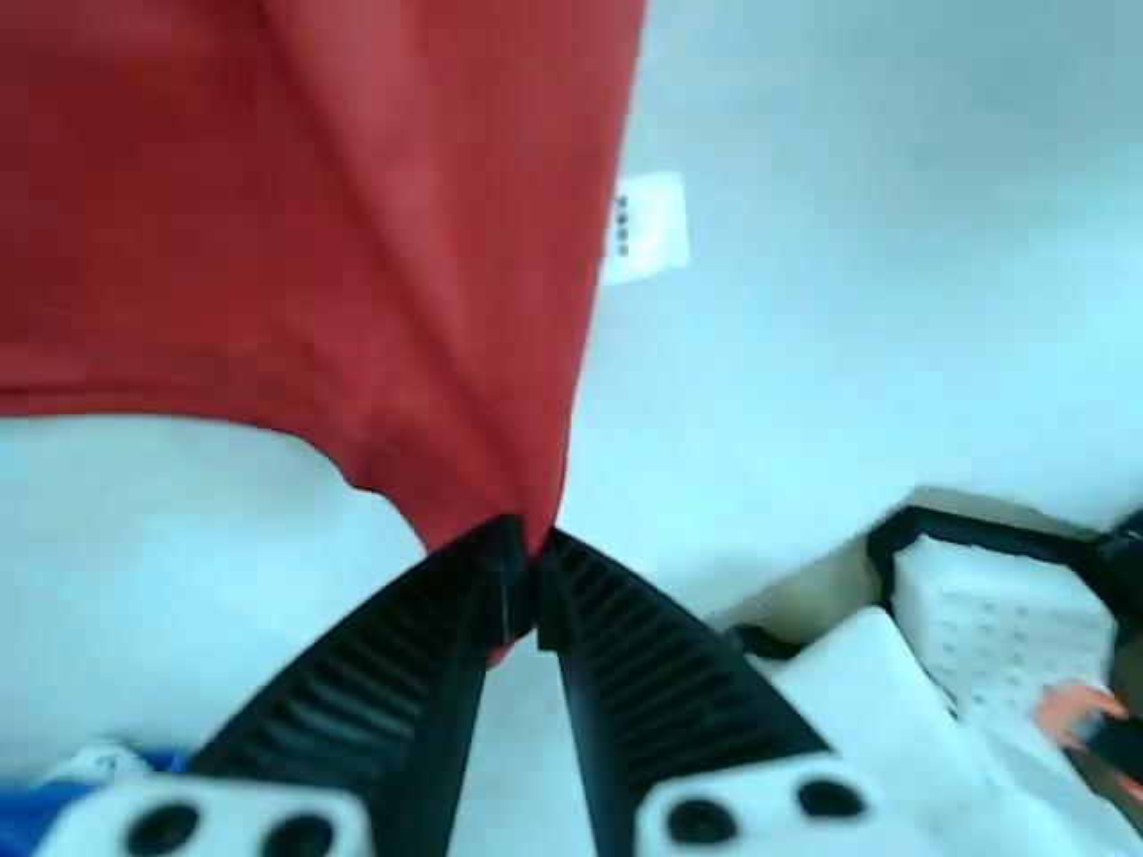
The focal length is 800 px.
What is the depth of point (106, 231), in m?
0.142
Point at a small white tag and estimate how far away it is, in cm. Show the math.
Pixel: (642, 225)
Opposite edges: (644, 175), (644, 277)
Size in the image = 277 - 175 = 102 px
True size: about 1.9 cm
Distance = focal length * true size / size in the image = 800 * 1.9 / 102 = 14.9 cm
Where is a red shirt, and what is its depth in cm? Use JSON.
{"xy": [324, 215], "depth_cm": 14.3}
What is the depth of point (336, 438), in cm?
16.0
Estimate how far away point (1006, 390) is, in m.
0.185
